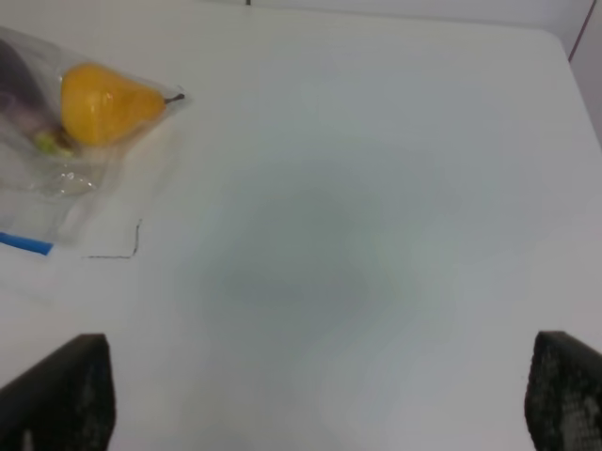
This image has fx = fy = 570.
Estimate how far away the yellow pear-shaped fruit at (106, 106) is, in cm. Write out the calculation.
True size ≈ 7.2 cm
Edge pixels: (89, 146), (122, 74)
Apparent size = sqrt((122 - 89)^2 + (146 - 74)^2) = 79 px
Distance = focal length * true size / apparent size = 570 * 7.2 / 79 = 51.9 cm
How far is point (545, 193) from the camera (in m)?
0.530
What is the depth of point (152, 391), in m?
0.392
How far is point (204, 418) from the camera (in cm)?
38.1
